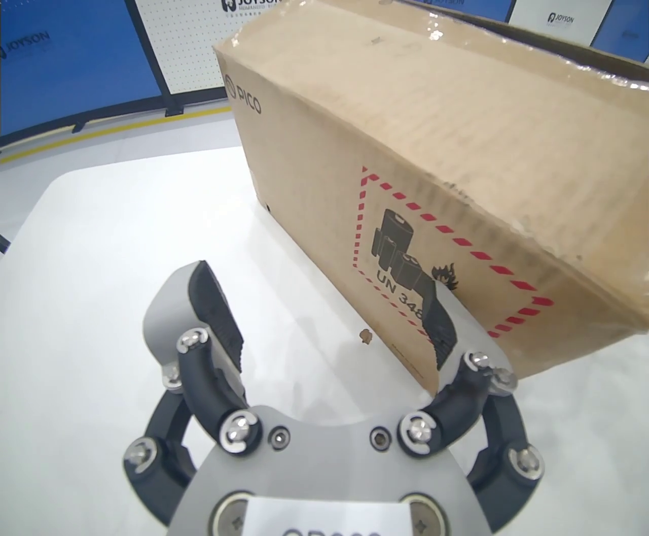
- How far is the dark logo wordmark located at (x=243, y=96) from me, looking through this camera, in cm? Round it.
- The dark logo wordmark located at (x=243, y=96) sits about 18 cm away.
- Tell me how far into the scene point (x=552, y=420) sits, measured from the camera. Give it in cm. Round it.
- Estimated at 18 cm.
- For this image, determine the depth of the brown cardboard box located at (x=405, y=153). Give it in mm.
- The depth is 99 mm.
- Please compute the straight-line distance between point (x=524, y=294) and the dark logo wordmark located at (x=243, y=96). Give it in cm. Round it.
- I'd say 22 cm.
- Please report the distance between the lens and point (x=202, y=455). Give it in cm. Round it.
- Depth: 17 cm.
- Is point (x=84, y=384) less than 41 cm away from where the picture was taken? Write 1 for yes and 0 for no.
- 1
